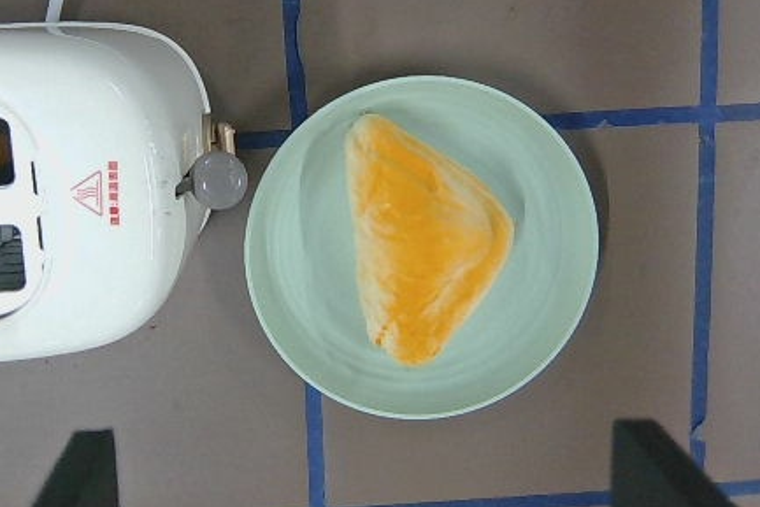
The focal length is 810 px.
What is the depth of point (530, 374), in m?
0.470
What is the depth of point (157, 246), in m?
0.317
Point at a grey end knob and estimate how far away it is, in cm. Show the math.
Location: (215, 181)
Endpoints: (191, 168), (244, 191)
Apparent size = √((244 − 191)² + (191 − 168)²) = 58 px
Actual size ≈ 2.4 cm
Distance = focal length × actual size / apparent size = 810 × 2.4 / 58 = 33.5 cm
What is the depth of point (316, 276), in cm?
47.8
